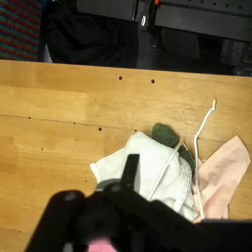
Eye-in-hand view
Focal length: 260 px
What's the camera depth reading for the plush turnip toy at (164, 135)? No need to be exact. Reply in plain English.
Estimated at 57 cm.
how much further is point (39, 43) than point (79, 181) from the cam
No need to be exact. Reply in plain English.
Estimated 91 cm.
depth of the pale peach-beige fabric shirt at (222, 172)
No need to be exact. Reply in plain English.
The depth is 50 cm.
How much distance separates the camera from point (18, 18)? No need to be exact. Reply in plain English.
Roughly 140 cm.
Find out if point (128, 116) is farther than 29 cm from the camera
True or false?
True.
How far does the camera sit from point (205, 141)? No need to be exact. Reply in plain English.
I'd estimate 55 cm.
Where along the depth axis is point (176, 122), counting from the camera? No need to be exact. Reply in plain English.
Depth: 57 cm.
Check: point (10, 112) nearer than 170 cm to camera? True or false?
True.
